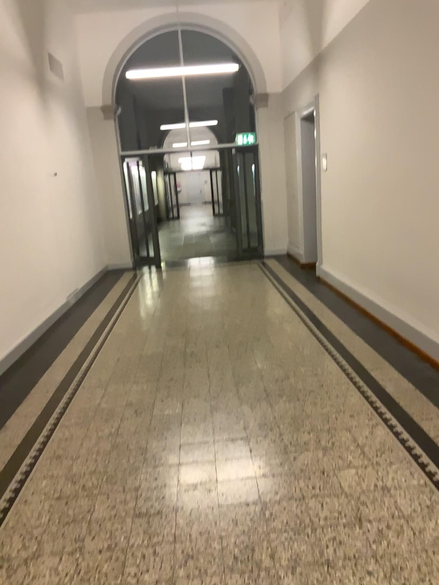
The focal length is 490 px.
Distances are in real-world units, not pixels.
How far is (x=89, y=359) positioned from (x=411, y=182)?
3.12 metres

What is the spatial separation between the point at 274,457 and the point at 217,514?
525 millimetres

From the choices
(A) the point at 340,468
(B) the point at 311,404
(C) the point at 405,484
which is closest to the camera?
(C) the point at 405,484

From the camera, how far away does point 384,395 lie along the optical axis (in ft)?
10.5

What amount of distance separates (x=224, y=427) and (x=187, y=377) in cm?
87

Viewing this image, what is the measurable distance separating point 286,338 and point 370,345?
0.76m

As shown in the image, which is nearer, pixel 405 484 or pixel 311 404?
pixel 405 484

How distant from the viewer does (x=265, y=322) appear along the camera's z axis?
16.4ft

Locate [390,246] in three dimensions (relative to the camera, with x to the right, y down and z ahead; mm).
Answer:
(1554, -354, 4406)

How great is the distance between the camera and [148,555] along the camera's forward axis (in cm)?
199

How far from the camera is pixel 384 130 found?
430 cm

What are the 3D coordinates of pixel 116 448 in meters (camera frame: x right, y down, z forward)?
(-0.59, 0.94, 2.83)

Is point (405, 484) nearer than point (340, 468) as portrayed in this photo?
Yes

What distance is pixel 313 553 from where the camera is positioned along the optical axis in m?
1.95

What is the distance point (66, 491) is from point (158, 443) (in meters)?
0.58

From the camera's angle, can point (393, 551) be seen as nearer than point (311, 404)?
Yes

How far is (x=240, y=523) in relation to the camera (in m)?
2.14

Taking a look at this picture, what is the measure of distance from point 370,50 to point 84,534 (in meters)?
4.51

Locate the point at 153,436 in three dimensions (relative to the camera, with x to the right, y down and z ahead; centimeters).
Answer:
(-39, 90, 293)

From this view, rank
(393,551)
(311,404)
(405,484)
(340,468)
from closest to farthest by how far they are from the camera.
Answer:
1. (393,551)
2. (405,484)
3. (340,468)
4. (311,404)

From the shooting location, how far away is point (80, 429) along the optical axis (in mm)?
3078

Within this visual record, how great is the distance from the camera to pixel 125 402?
11.2ft

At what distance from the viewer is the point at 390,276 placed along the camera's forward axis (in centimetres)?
446
